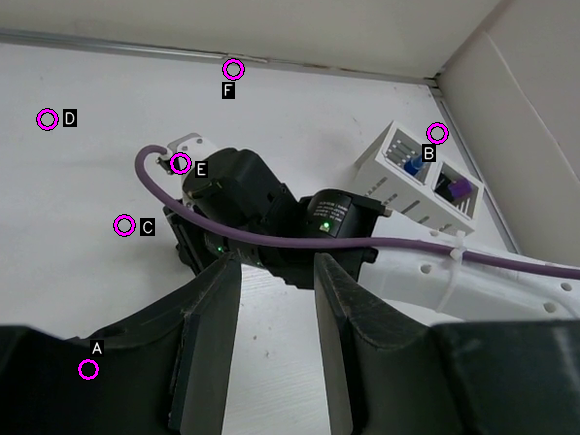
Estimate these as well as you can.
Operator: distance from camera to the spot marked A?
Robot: About 4.5 cm
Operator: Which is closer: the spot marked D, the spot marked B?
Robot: The spot marked D
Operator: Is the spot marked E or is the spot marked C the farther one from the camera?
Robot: The spot marked C
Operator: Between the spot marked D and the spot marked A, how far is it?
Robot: About 59.9 cm
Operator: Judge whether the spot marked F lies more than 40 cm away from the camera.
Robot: Yes
